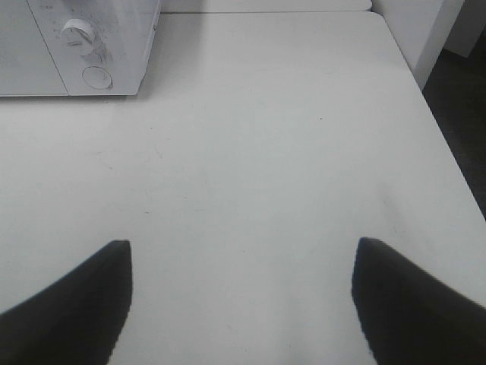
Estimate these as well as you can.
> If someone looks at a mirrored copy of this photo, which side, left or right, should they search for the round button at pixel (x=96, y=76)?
right
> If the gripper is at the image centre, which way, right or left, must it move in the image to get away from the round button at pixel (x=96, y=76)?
right
